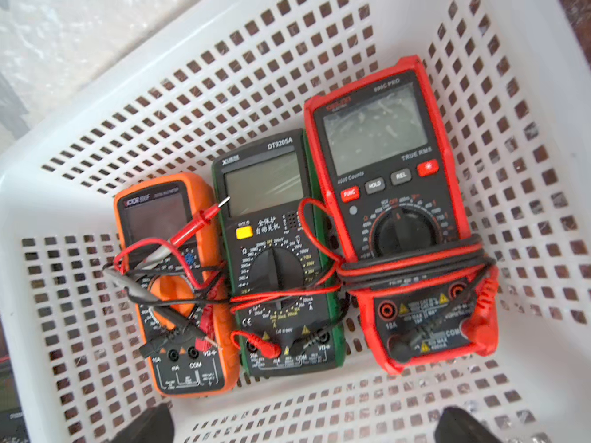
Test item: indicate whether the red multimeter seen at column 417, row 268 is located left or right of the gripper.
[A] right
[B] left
A
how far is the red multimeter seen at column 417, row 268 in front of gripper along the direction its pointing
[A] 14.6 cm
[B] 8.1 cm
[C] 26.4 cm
B
